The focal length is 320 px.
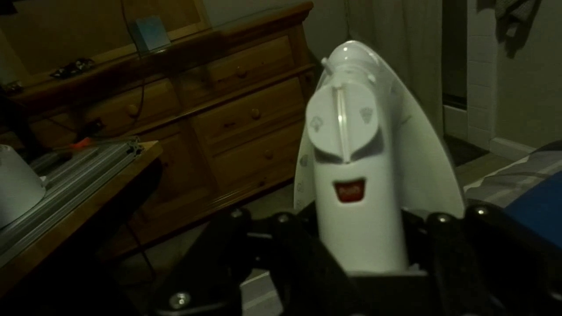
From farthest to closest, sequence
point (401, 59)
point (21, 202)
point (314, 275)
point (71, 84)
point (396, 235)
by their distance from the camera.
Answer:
point (401, 59), point (71, 84), point (21, 202), point (396, 235), point (314, 275)

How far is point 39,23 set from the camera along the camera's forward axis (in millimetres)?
1348

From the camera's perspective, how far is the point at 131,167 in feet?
2.12

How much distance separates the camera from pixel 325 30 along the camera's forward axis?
6.171 feet

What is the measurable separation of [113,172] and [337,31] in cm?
165.1

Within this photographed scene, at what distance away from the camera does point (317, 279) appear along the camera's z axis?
8.5 centimetres

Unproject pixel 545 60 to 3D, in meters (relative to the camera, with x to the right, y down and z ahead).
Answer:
(0.951, -0.361, 1.168)

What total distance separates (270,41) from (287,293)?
4.763 feet

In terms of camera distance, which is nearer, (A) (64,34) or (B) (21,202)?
(B) (21,202)

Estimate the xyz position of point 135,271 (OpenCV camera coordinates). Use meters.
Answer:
(-0.654, 0.492, 1.426)

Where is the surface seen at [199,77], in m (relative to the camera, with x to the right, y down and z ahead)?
(-0.356, -0.353, 1.370)

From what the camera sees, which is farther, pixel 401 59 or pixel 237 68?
pixel 401 59

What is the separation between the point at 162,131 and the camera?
139.1 centimetres

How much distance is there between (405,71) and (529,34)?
588mm

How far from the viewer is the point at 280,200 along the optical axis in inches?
65.00

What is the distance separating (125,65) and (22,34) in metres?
0.50

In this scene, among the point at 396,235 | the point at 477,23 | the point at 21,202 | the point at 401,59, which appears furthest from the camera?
the point at 401,59

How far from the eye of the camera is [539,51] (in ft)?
3.85

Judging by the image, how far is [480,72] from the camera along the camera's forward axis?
1457 mm

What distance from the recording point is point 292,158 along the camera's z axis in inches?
66.31

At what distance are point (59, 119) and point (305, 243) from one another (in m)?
1.45

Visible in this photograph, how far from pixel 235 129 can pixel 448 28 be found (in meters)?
1.13

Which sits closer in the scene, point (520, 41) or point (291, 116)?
point (520, 41)
